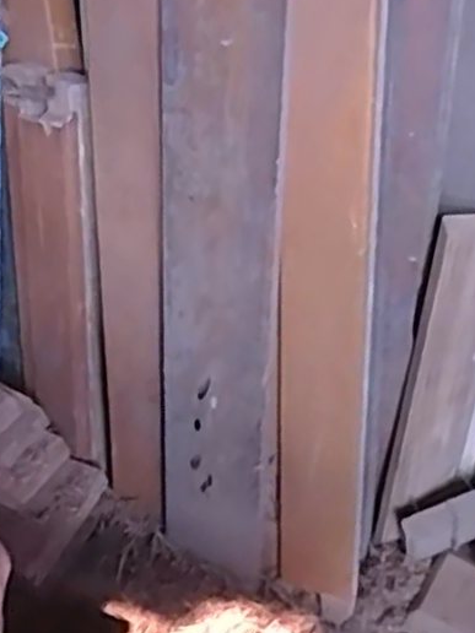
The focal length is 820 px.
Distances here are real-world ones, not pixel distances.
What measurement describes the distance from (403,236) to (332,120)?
18.9 cm

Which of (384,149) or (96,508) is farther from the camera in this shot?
(96,508)

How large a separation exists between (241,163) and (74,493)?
22.76 inches

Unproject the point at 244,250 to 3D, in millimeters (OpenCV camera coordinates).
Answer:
(9, -74, 928)

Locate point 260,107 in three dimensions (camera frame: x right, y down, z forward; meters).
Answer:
(0.025, -0.214, 0.839)

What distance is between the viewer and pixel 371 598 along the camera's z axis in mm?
1132

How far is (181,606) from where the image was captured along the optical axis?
1.13m

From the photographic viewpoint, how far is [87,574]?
120.1cm

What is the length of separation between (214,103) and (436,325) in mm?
386

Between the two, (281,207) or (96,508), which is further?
(96,508)

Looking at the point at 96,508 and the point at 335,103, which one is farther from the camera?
the point at 96,508

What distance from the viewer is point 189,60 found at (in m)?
0.86

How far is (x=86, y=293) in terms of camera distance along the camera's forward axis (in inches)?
44.88

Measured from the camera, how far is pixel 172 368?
40.48 inches

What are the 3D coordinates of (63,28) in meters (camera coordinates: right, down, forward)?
(-0.233, -0.388, 1.124)

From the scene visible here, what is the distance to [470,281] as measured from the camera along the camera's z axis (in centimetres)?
98.9

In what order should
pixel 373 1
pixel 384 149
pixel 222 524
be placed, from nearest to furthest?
pixel 373 1 < pixel 384 149 < pixel 222 524

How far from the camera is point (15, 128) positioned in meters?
1.13

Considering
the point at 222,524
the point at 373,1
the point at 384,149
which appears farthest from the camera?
the point at 222,524

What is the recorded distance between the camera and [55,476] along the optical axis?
1.22 metres

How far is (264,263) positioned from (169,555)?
1.548ft

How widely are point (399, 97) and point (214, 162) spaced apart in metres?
0.22

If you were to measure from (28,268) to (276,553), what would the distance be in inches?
21.38
